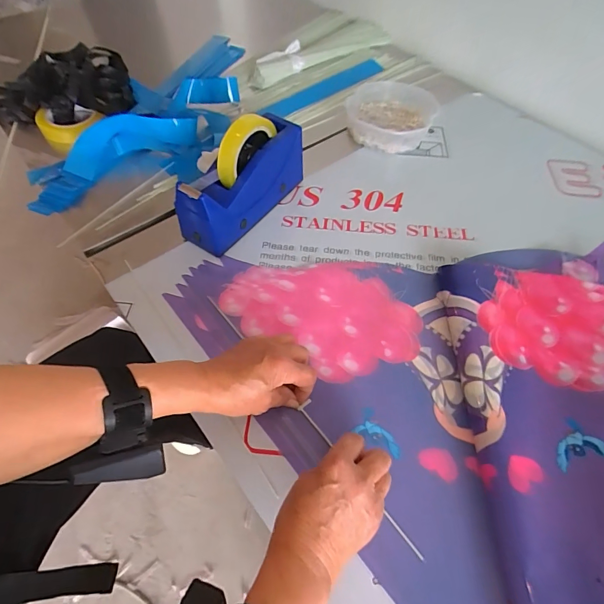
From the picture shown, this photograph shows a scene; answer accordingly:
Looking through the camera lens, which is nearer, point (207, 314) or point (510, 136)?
point (207, 314)

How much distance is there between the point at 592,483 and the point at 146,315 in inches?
19.80

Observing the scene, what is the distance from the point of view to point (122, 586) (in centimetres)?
68.4

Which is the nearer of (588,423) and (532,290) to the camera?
(588,423)

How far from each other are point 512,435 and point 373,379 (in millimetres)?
145

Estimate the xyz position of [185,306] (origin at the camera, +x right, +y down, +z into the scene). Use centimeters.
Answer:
(-14.7, 0.6, 48.6)

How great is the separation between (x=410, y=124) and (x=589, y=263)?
370 mm

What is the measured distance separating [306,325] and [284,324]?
2.7cm

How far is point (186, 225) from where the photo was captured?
0.507 metres

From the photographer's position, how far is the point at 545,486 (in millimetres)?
350

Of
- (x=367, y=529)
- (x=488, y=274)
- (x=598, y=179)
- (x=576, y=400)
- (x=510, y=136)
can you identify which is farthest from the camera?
(x=510, y=136)

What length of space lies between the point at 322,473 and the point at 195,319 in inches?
9.82

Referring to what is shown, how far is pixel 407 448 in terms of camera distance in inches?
15.63

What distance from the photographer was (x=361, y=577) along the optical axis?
0.336m

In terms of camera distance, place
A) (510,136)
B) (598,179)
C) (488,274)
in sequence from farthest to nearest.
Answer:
1. (510,136)
2. (598,179)
3. (488,274)

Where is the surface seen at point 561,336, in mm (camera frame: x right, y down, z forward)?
(307, 41, 455)

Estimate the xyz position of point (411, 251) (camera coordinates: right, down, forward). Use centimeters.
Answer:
(15.3, -7.1, 53.9)

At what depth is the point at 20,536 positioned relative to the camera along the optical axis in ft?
1.043

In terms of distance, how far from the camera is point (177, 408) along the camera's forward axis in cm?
33.1

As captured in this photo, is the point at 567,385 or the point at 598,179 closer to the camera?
the point at 567,385

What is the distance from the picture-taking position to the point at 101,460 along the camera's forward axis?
30.3 cm

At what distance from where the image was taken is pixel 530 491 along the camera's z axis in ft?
1.136

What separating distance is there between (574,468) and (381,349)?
21.3cm
